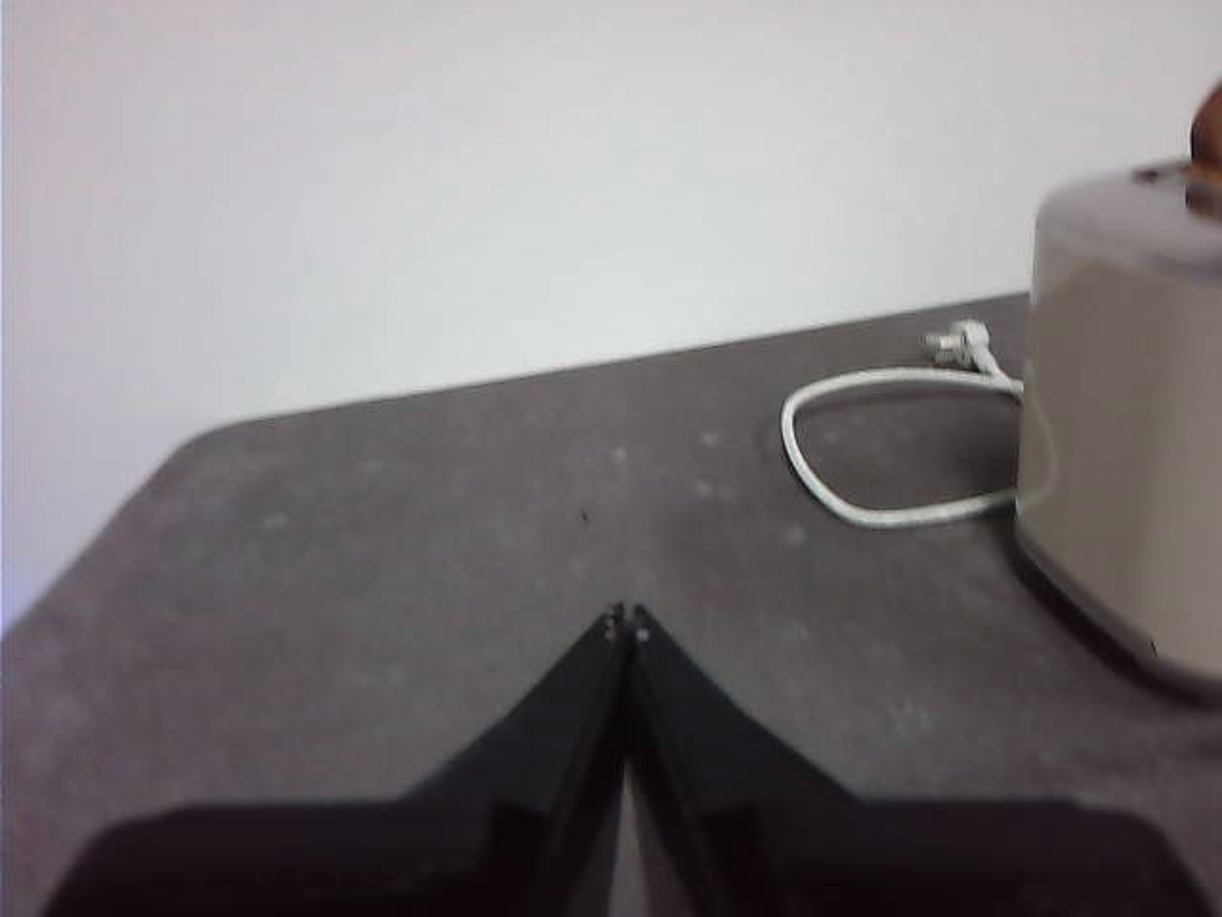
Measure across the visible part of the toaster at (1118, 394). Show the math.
Real span ~ 18.9 cm
Opposite edges: (1118, 174), (1118, 642)
Span in the image = 642 - 174 = 468 px
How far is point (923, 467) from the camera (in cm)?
53.5
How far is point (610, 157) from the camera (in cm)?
71.0
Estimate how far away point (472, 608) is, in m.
0.466
